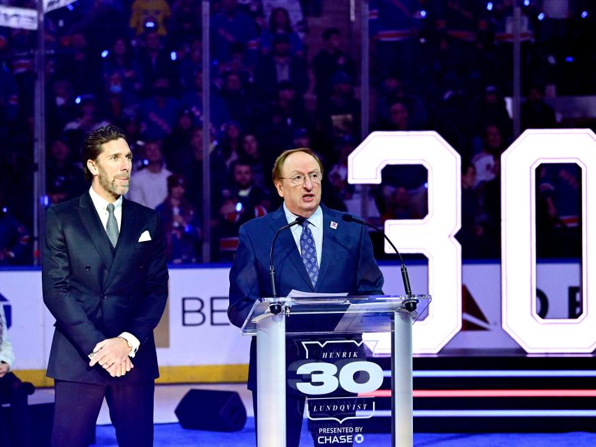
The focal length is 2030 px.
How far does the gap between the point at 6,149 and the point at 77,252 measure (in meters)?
9.74

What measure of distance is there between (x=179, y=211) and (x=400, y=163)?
4333 millimetres

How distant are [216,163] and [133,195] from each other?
82 centimetres

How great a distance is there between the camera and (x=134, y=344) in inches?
318

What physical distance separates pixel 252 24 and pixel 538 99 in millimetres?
2858

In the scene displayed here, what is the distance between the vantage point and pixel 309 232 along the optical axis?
8.66 meters

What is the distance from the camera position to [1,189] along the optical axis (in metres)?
17.3

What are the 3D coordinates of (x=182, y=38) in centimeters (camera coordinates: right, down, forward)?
(-109, -175, 1919)

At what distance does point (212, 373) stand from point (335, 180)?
2677 mm

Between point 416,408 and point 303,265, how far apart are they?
17.5 ft

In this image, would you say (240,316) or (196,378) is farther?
(196,378)

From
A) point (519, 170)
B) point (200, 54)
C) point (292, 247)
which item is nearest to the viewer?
point (292, 247)

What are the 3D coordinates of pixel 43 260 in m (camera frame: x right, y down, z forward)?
(-1.02, 0.15, 8.14)

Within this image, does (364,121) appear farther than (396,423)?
Yes

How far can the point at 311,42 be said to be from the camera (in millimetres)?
19468

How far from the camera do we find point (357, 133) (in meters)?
18.4

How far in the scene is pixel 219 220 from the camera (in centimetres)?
1752

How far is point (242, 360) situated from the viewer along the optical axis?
16.1 m

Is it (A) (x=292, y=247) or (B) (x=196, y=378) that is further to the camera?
(B) (x=196, y=378)

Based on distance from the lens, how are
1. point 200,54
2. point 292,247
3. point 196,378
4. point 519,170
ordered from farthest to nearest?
point 200,54
point 196,378
point 519,170
point 292,247

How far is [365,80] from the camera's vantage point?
59.6 ft

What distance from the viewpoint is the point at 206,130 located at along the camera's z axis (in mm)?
17753

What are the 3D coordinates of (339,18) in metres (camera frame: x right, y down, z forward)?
(0.40, -1.94, 19.15)
